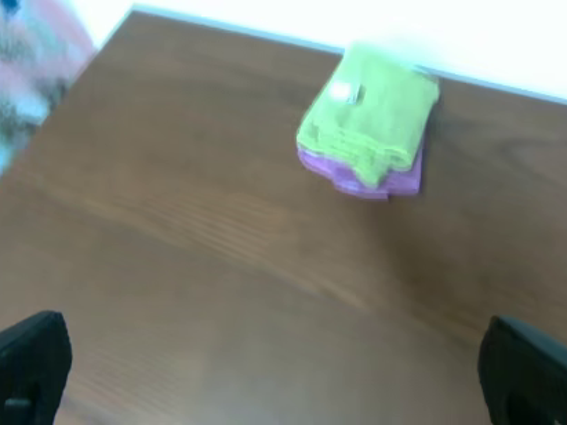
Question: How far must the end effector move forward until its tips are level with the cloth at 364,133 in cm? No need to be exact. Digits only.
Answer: 38

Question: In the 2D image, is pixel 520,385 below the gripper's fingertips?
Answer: yes

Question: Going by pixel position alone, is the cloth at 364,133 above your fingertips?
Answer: yes

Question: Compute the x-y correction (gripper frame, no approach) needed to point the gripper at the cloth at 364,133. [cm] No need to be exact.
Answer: 10 right and 10 down

